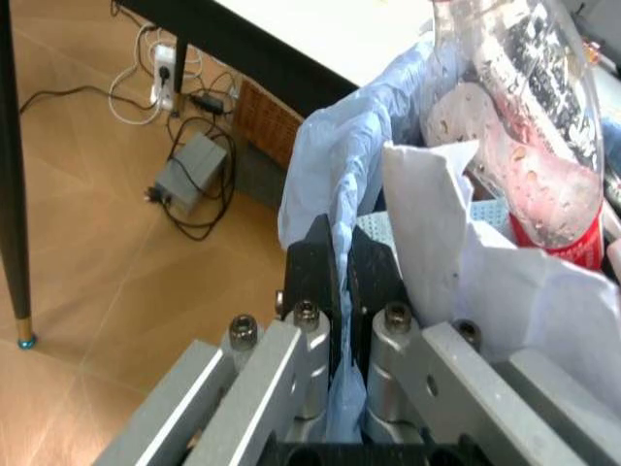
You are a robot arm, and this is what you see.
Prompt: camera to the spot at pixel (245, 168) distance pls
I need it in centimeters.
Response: 111.2 centimeters.

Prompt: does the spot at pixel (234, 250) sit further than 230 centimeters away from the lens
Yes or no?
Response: No.

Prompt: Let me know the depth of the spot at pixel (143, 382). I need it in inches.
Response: 30.1 inches.

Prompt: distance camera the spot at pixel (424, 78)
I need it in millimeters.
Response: 143 millimeters.

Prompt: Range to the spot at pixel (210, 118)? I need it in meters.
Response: 1.267 meters.

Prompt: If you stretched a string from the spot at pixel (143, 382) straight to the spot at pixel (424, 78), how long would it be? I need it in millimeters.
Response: 843 millimeters.

